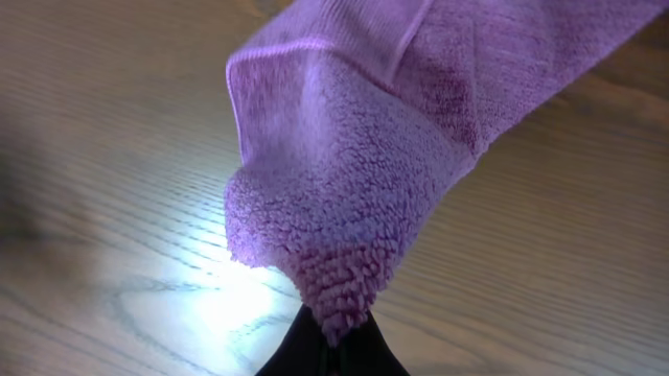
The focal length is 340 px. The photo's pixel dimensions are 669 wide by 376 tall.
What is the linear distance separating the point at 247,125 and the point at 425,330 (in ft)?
0.606

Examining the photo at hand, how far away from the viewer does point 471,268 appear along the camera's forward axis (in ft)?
0.749

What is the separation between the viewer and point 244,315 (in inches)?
9.59

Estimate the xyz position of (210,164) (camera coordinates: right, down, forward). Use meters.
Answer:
(-0.082, -0.015, 0.230)

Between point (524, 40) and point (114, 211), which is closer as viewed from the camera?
point (524, 40)

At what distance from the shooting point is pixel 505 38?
0.672 feet

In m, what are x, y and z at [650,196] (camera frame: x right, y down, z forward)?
(0.203, 0.007, 0.214)

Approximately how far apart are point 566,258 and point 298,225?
208 millimetres

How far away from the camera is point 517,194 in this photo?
219 millimetres

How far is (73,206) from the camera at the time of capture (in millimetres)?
240

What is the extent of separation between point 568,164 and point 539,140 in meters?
0.024

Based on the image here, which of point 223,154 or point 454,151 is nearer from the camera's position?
point 454,151

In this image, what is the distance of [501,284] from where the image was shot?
22.8cm

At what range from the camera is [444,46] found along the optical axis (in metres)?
0.207

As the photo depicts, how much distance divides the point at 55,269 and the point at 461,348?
299mm

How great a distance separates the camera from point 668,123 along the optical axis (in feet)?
0.680
